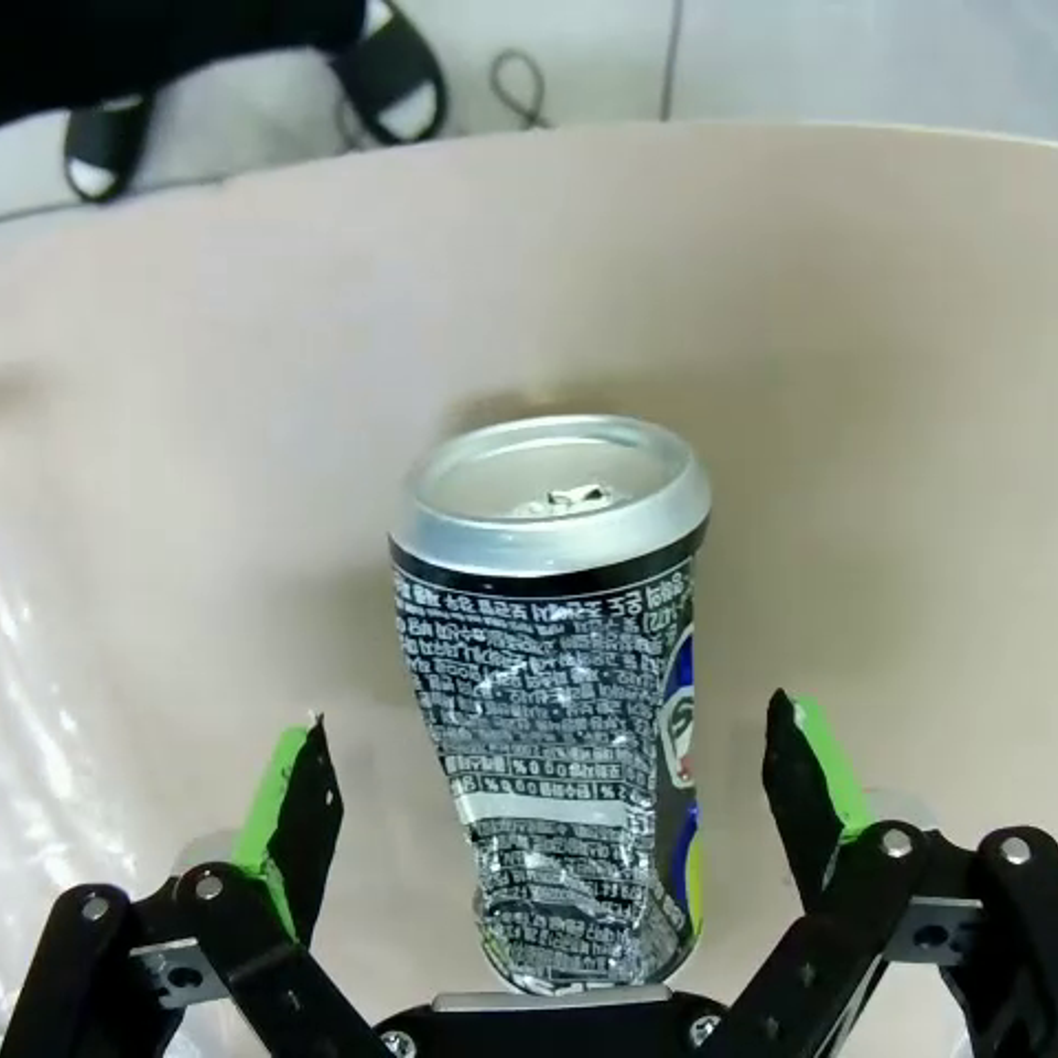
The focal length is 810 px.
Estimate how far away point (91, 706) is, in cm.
18.2
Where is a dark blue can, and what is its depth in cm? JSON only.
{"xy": [552, 662], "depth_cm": 11.5}
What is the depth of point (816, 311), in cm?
13.4
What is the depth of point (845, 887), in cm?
8.8
